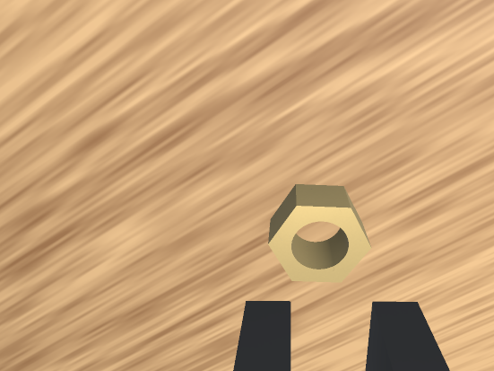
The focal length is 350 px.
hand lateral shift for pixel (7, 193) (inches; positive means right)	-4.7
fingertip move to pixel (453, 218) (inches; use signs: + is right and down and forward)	(2.2, -0.2, 2.1)
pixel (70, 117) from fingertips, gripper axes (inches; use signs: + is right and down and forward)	(-3.5, -1.9, 1.9)
